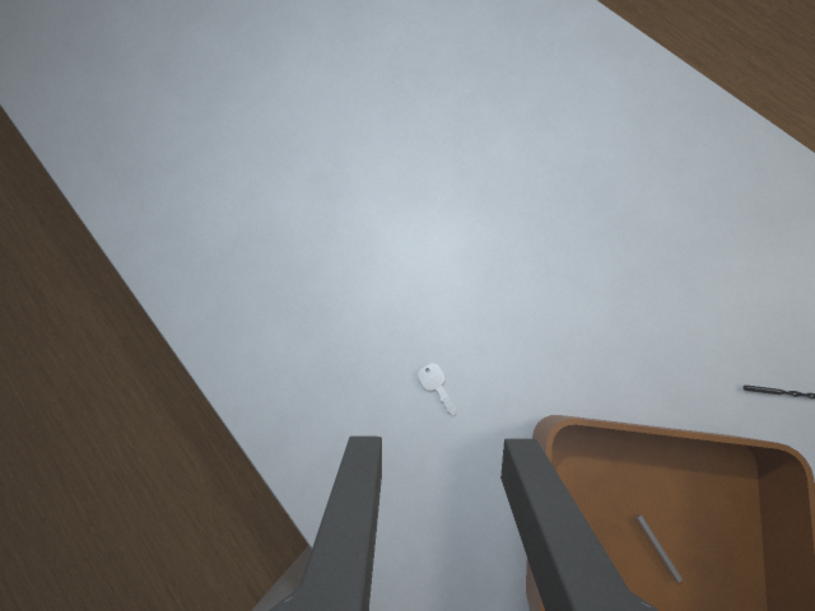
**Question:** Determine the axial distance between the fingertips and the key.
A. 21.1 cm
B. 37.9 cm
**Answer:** A

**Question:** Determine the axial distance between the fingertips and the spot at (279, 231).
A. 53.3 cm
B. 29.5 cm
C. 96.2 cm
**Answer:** B

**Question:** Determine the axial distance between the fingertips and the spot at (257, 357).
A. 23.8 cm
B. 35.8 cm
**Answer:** A

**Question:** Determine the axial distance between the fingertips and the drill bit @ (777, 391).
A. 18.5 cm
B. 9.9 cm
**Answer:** A

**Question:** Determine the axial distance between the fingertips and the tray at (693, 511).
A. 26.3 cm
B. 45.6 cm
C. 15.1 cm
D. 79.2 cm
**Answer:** C

